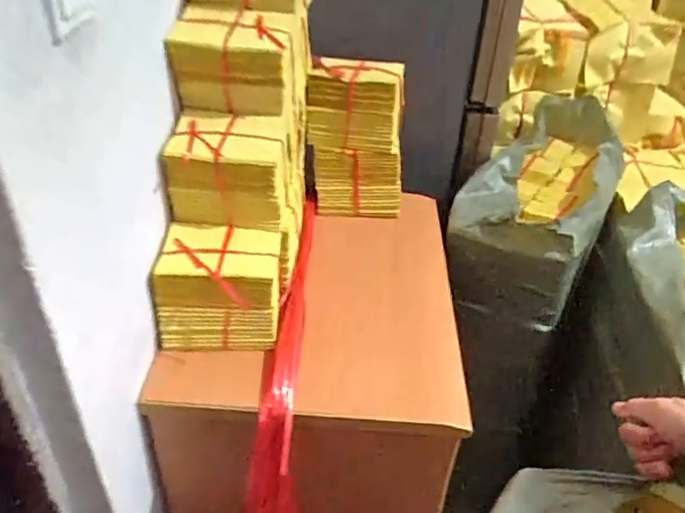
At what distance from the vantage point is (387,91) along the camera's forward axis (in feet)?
3.357

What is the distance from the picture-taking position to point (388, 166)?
1.091m

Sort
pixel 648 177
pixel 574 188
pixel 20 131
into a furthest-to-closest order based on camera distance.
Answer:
pixel 648 177, pixel 574 188, pixel 20 131

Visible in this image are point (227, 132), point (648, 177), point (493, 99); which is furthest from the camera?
point (648, 177)

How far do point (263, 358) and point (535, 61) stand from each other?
958 mm

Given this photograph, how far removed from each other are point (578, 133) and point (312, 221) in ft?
2.157

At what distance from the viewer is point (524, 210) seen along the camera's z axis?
1110mm

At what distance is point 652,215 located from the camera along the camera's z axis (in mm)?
1069

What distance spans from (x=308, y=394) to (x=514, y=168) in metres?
0.629

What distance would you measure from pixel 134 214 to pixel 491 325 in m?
0.696

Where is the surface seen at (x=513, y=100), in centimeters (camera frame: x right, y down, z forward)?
(39.8, -36.5, 138.0)

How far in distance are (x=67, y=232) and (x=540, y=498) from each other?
70.2cm

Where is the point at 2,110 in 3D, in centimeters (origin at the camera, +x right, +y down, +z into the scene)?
(-40.2, -17.3, 69.9)

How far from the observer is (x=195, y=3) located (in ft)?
2.899

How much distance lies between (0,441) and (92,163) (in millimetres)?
352

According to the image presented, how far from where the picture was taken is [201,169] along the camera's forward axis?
0.809 m

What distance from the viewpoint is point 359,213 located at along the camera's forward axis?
3.733 feet

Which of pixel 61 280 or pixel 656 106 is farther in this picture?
pixel 656 106

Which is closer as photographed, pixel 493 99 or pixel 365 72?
pixel 365 72

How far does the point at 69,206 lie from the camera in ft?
2.687

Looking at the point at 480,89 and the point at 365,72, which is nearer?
the point at 365,72

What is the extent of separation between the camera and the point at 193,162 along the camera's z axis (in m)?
0.807

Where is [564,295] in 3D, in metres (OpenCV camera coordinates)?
(0.414, 0.072, 1.103)
